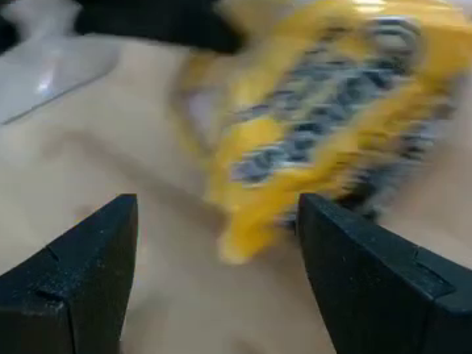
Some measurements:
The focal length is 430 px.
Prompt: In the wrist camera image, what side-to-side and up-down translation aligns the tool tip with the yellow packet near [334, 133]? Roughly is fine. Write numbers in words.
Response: Right: five centimetres, then up: zero centimetres

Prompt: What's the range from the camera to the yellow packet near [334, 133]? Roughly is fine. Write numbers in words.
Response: Seventeen centimetres

